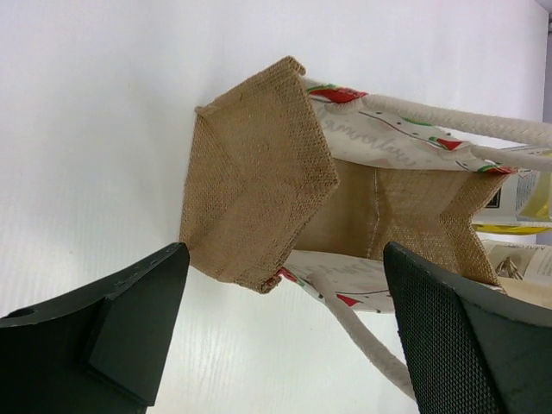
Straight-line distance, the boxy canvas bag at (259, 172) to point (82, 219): 5.7 inches.
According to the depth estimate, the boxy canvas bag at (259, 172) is 8.9 inches from the camera.
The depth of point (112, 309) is 3.4 inches.
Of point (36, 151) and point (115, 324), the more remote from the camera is point (36, 151).
